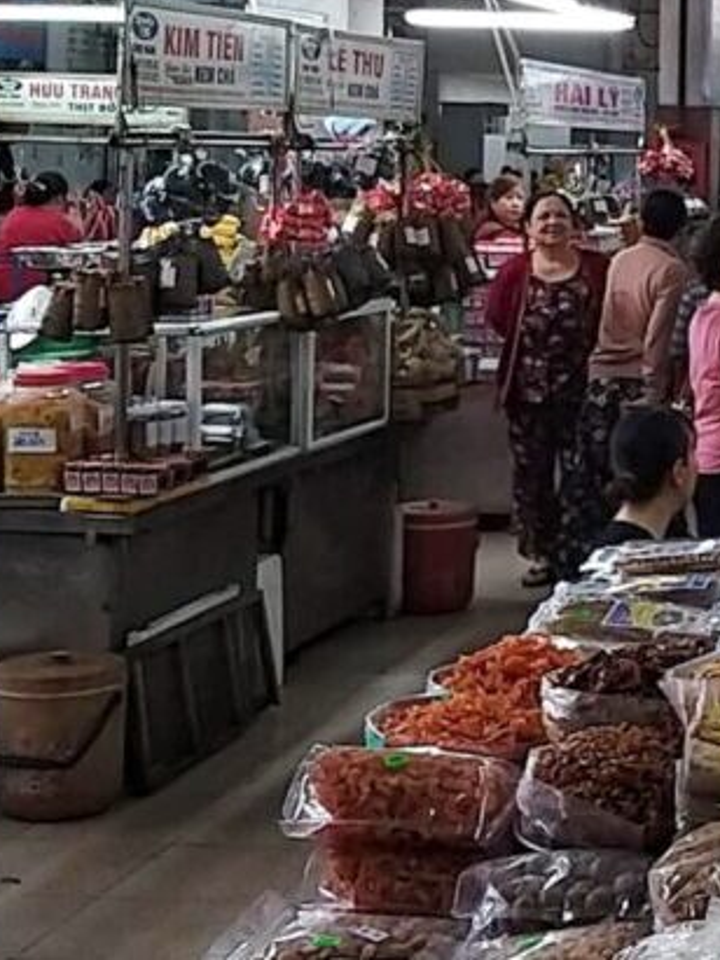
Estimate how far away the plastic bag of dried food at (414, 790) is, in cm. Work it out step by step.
Opposite edges: (288, 790), (515, 802)
Real span ~ 30.5 cm
Span in pixels = sqrt((515 - 288)**2 + (802 - 790)**2) = 227 px
Focal length ~ 2120 px
Depth = focal length * real span / span in pixels = 2120 * 30.5 / 227 = 284.8 cm
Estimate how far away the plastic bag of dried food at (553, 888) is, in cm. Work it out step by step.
Opposite edges: (455, 900), (647, 880)
Real span ~ 23.8 cm
Span in pixels = sqrt((647 - 455)**2 + (900 - 880)**2) = 193 px
Depth = focal length * real span / span in pixels = 2120 * 23.8 / 193 = 261.4 cm
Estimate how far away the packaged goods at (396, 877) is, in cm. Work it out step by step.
Opposite edges: (313, 853), (467, 869)
Real span ~ 20.6 cm
Span in pixels = sqrt((467 - 313)**2 + (869 - 853)**2) = 155 px
Depth = focal length * real span / span in pixels = 2120 * 20.6 / 155 = 281.8 cm
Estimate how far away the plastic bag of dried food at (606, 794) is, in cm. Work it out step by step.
Opposite edges: (518, 789), (674, 789)
Real span ~ 20.4 cm
Span in pixels = 674 - 518 = 156 px
Depth = focal length * real span / span in pixels = 2120 * 20.4 / 156 = 277.2 cm
